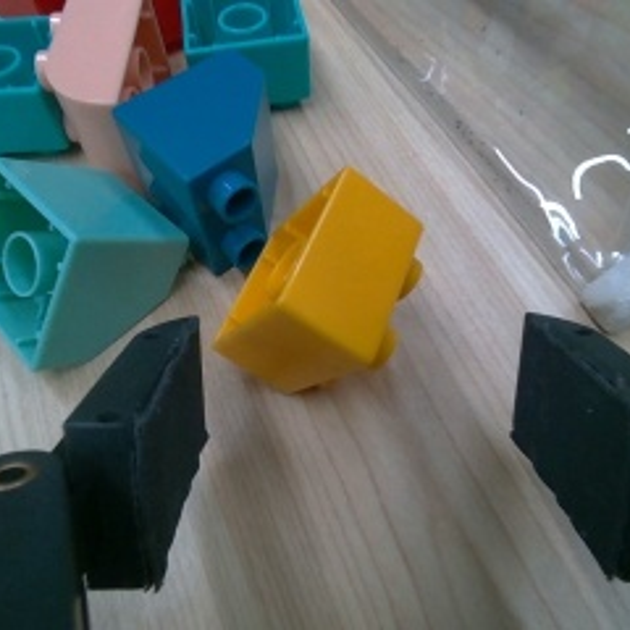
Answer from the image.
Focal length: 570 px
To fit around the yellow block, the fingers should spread 2.6 cm.
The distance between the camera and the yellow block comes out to 9.2 cm.
